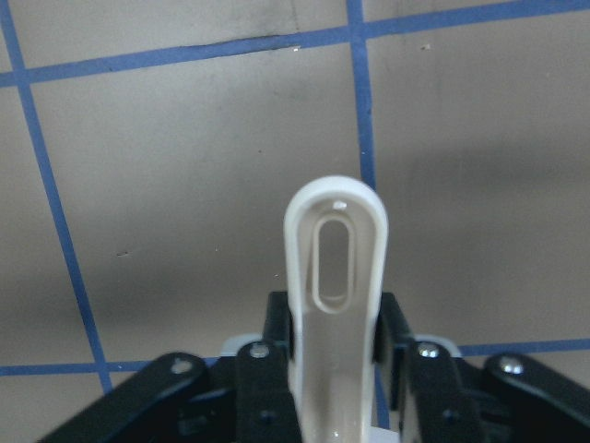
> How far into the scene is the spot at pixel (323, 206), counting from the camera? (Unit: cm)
13.2 centimeters.
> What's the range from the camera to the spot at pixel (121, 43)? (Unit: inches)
11.5 inches.
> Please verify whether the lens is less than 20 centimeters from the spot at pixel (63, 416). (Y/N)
N.
